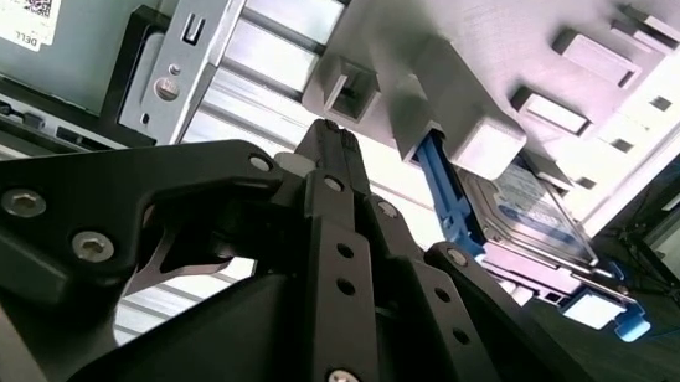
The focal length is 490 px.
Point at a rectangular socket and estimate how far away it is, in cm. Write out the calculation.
Position in the image: (573, 46)
Edges: (558, 37), (635, 80)
Span in the image = √((635 - 558)² + (80 - 37)²) = 88 px
Physical span ≈ 6.3 cm
Depth = focal length × physical span / span in the image = 490 × 6.3 / 88 = 35.1 cm
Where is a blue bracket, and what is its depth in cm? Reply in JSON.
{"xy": [460, 227], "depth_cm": 25.7}
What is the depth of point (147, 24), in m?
0.18
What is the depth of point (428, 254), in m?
0.12
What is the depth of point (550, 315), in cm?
158.3
